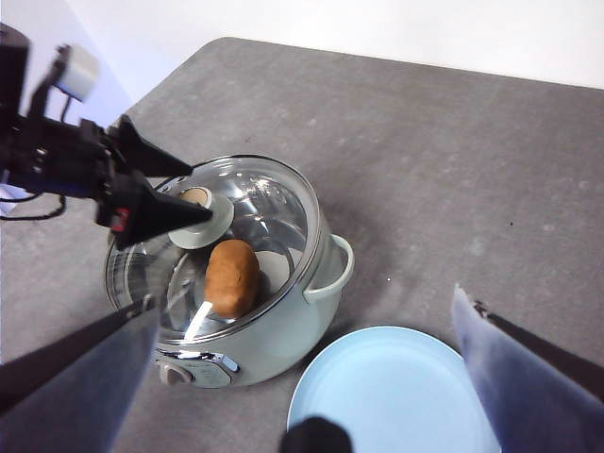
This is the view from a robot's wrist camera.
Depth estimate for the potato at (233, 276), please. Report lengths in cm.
~46.4 centimetres
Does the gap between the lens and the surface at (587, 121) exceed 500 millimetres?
yes
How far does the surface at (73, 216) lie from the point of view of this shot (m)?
~0.740 metres
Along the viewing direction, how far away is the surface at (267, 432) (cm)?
~45.1 centimetres
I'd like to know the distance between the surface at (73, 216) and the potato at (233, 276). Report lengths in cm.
~43.3 centimetres
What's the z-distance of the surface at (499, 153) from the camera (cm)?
~61.0 centimetres
